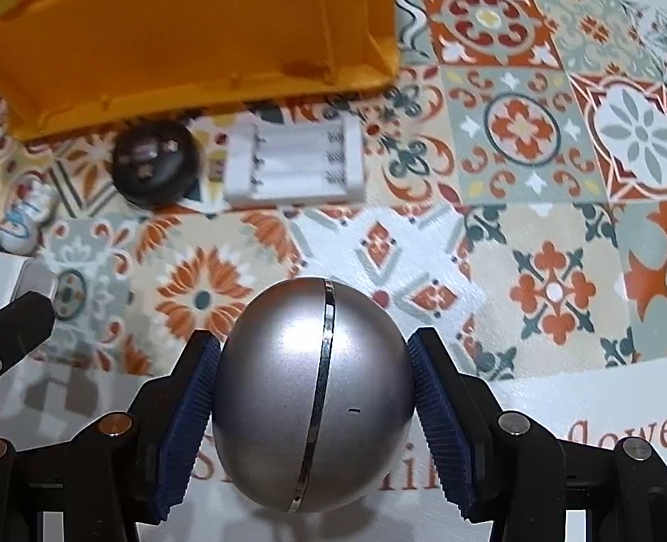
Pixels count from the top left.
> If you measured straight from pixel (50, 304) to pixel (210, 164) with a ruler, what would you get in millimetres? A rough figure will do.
133 millimetres.
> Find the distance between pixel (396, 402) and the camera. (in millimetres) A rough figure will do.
105 millimetres.
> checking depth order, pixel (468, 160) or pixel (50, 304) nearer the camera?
Pixel (50, 304).
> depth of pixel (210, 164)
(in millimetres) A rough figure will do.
243 millimetres.
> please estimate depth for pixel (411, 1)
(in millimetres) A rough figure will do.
279 millimetres.
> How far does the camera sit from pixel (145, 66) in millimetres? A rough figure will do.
227 millimetres.
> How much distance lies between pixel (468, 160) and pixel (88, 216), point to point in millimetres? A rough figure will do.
234 millimetres.
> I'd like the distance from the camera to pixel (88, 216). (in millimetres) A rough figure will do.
246 millimetres.
